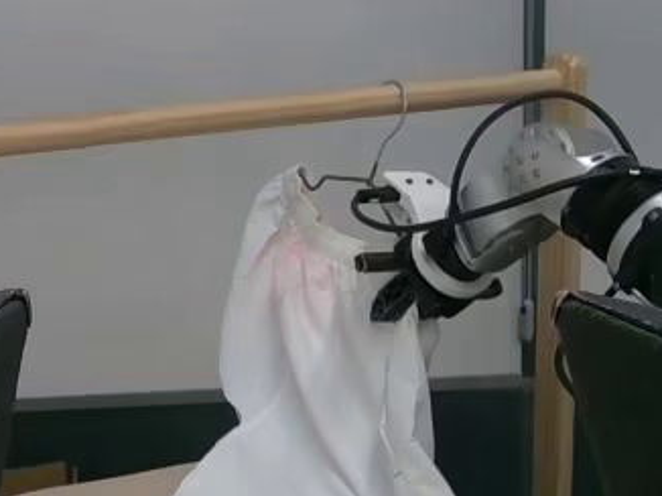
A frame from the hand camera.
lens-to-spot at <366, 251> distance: 632 mm
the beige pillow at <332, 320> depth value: not in frame
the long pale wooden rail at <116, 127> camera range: 649 mm
